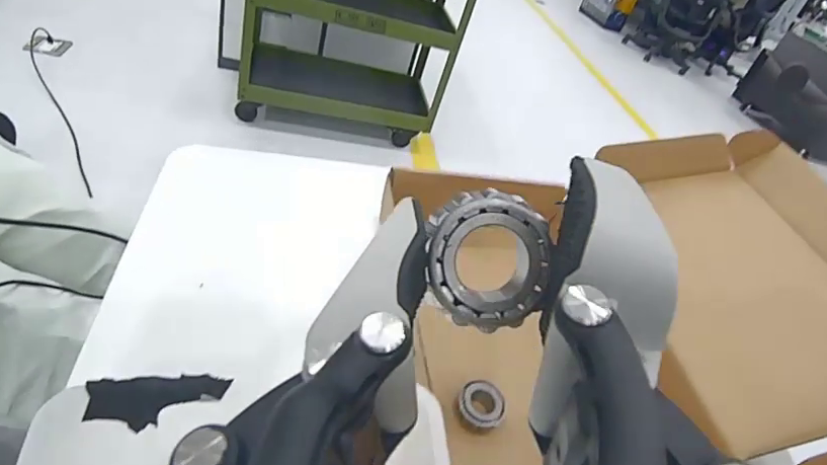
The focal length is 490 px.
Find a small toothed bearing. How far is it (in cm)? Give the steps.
Location: (499, 308)
Endpoints: (488, 189), (491, 331)
Size in pixels = √((491 - 488)² + (331 - 189)²) = 142 px
Real size ≈ 3.5 cm
Depth = focal length × real size / size in pixels = 490 × 3.5 / 142 = 12.1 cm
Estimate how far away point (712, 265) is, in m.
0.470
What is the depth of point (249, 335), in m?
0.380
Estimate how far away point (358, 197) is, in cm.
53.9
